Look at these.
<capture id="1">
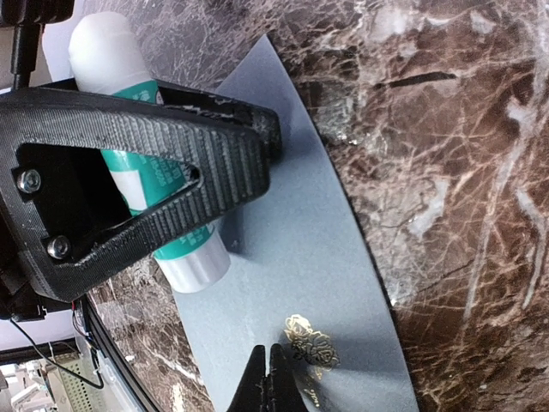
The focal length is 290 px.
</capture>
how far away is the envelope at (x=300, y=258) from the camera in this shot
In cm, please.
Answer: As far as I can tell, the envelope at (x=300, y=258) is 8.8 cm from the camera.
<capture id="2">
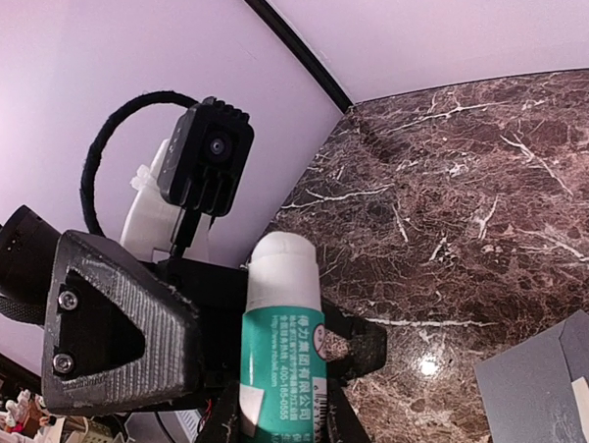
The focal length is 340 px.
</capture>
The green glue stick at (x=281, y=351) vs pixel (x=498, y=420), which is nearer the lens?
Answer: In this photo, of the green glue stick at (x=281, y=351) and pixel (x=498, y=420), the one closer to the camera is the green glue stick at (x=281, y=351).
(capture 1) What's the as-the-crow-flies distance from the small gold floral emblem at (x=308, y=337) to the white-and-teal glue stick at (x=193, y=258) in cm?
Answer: The distance from the small gold floral emblem at (x=308, y=337) to the white-and-teal glue stick at (x=193, y=258) is 4.4 cm.
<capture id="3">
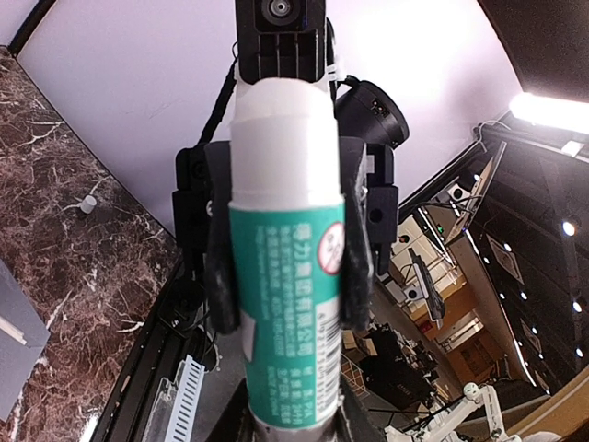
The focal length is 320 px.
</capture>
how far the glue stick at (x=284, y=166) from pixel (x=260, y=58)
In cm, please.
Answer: The estimated distance from pixel (x=260, y=58) to the glue stick at (x=284, y=166) is 8.9 cm.
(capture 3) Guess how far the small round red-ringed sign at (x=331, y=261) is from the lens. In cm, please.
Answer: The estimated depth of the small round red-ringed sign at (x=331, y=261) from the camera is 5.6 cm.
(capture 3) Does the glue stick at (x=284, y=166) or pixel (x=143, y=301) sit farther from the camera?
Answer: In terms of distance to the camera, between the glue stick at (x=284, y=166) and pixel (x=143, y=301) the larger belongs to pixel (x=143, y=301).
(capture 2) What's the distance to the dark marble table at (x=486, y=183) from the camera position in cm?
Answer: The dark marble table at (x=486, y=183) has a depth from the camera of 42.0 cm.
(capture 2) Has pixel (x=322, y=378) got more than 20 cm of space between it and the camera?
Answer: nope
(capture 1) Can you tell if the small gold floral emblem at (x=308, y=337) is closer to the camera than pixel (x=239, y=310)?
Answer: yep
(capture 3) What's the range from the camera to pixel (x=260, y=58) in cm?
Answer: Pixel (x=260, y=58) has a depth from the camera of 11.6 cm.
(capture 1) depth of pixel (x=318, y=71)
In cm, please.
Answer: The camera depth at pixel (x=318, y=71) is 8.0 cm.
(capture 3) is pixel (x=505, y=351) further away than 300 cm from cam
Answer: yep
